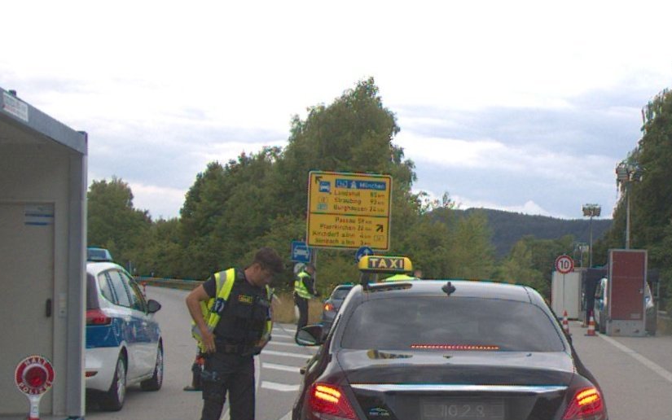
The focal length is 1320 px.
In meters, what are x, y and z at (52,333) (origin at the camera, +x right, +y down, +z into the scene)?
(-2.75, 1.16, 13.32)

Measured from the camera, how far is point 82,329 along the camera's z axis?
43.1 feet

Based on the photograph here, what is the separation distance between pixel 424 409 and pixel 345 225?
46.3m

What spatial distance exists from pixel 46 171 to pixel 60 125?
1426 mm

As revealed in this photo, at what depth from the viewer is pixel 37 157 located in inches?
526

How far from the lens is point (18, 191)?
1335 centimetres

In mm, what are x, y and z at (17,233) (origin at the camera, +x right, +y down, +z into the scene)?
(-3078, 225, 13370)

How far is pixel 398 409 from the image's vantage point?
6.70 m

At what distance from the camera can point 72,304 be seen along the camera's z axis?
13.2m

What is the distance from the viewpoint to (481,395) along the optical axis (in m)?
6.88

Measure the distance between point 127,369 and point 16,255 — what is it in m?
2.49

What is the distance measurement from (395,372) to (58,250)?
280 inches

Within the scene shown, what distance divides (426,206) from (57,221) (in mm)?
52494

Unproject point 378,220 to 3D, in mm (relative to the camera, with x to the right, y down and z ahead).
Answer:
(1704, 375, 53185)

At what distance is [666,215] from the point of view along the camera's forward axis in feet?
198

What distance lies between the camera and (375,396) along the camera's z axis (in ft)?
22.6

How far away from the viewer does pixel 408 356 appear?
27.6ft
